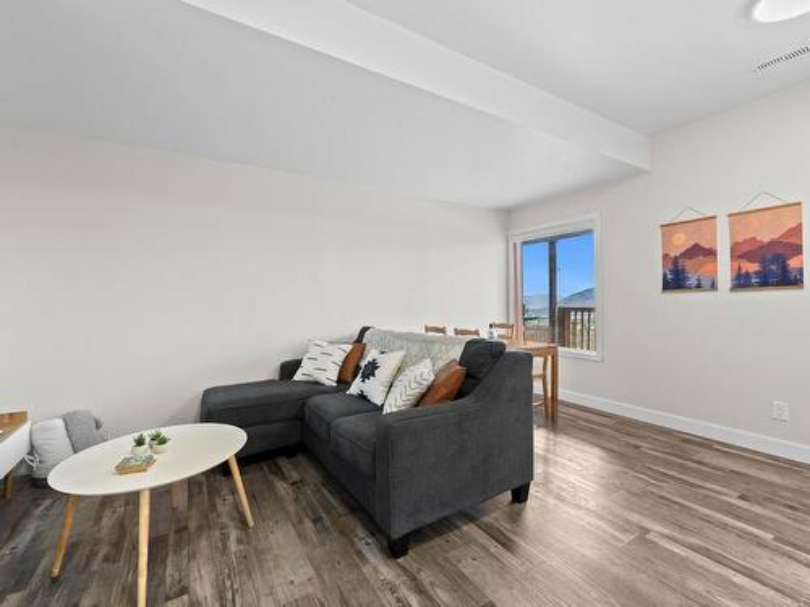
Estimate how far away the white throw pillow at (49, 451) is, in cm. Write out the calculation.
Opposite edges: (46, 418), (45, 478)
Actual size ≈ 39.2 cm
Apparent size = √((46 - 45)² + (478 - 418)²) = 60 px
Focal length ≈ 360 px
Distance = focal length · actual size / apparent size = 360 · 39.2 / 60 = 235.2 cm
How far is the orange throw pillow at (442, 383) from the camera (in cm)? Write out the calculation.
Opposite edges: (455, 360), (426, 406)
Actual size ≈ 29.5 cm
Apparent size = √((455 - 426)² + (406 - 360)²) = 54 px
Distance = focal length · actual size / apparent size = 360 · 29.5 / 54 = 196.7 cm
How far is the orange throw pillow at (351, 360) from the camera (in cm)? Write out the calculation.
Opposite edges: (359, 342), (343, 384)
Actual size ≈ 38.8 cm
Apparent size = √((359 - 343)² + (384 - 342)²) = 45 px
Distance = focal length · actual size / apparent size = 360 · 38.8 / 45 = 310.4 cm
